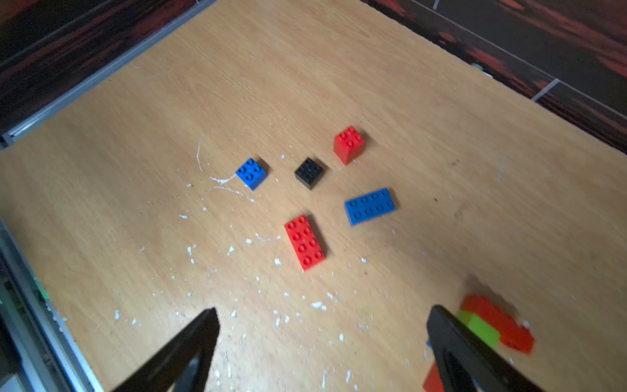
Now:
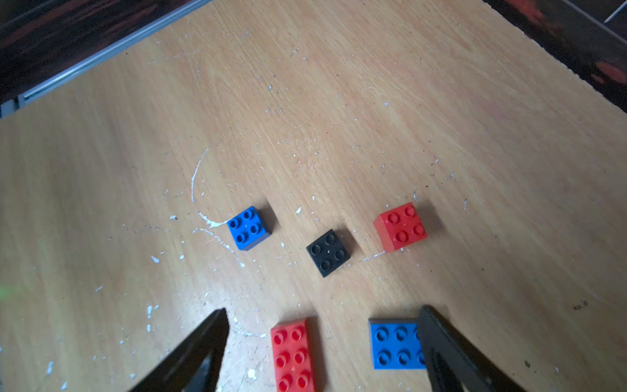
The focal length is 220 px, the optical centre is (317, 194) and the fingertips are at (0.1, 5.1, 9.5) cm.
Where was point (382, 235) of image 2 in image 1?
[340, 153]
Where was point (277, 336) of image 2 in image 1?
[289, 225]
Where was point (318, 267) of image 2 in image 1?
[305, 182]
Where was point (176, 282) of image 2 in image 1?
[205, 225]
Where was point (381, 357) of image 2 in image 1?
[355, 215]
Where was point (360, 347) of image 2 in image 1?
[342, 221]
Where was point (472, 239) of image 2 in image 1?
[394, 144]
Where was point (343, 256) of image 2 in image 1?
[319, 169]
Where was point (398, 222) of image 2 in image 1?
[346, 137]
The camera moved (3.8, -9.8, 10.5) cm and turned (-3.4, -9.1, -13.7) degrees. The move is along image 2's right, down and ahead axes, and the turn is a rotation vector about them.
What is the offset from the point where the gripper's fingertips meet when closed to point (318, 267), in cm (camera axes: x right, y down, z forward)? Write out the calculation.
In image 1: (305, 182)
Lens distortion: small
With the camera's turn undone = (305, 182) rotated by (3.4, 9.1, 13.7) degrees = (345, 171)
Parallax in y = 171 - 267 = -96 px
Pixels from centre = 171 - 194 = -23 px
Depth = (focal length · move down - pixels from centre · move ahead) / parallax = (220 · (-9.8) - (-23) · 10.5) / (-96) = (-2156 - (-241.5)) / (-96) = -1914.5 / (-96) = 19.9 cm
Right of the camera ≈ 0.1 cm
Down from the camera ≈ 6.2 cm
From the fingertips = (right, down, depth) - fingertips = (0.1, 6.2, 19.9) - (0.1, 5.1, 9.5) = (0.0, 1.1, 10.4) cm
Between the fingers? no
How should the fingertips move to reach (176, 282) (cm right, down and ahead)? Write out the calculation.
In image 1: (205, 225)
Lens distortion: small
With the camera's turn undone = (205, 225) rotated by (3.4, 9.1, 13.7) degrees = (244, 189)
Parallax in y = 189 - 282 = -93 px
Pixels from centre = 189 - 194 = -5 px
Depth = (focal length · move down - pixels from centre · move ahead) / parallax = (220 · (-9.8) - (-5) · 10.5) / (-93) = (-2156 - (-52.5)) / (-93) = -2103.5 / (-93) = 22.6 cm
Right of the camera ≈ -14.5 cm
Down from the camera ≈ 8.5 cm
From the fingertips = (right, down, depth) - fingertips = (-14.5, 8.5, 22.6) - (0.1, 5.1, 9.5) = (-14.6, 3.4, 13.1) cm
Between the fingers? no
